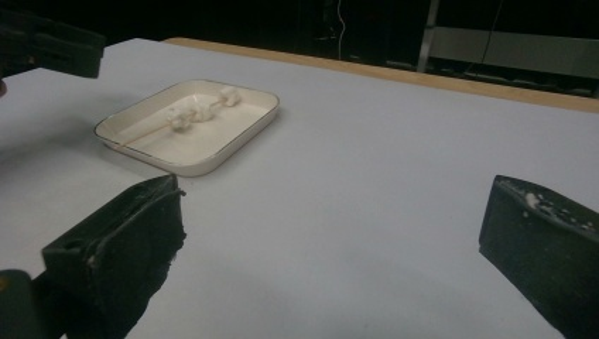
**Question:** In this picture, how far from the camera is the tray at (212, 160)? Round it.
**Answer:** 10 inches

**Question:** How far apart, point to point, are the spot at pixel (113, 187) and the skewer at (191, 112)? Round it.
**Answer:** 5 inches

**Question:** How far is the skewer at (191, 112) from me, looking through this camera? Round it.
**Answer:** 14 inches

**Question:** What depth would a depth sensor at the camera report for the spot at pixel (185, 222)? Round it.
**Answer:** 9 inches

